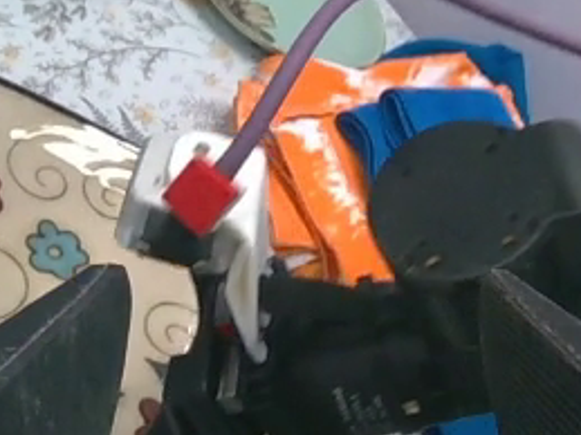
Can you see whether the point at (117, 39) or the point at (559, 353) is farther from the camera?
The point at (117, 39)
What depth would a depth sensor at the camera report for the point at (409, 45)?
Roughly 771mm
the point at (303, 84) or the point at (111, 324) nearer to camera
The point at (111, 324)
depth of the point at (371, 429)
Roughly 325mm
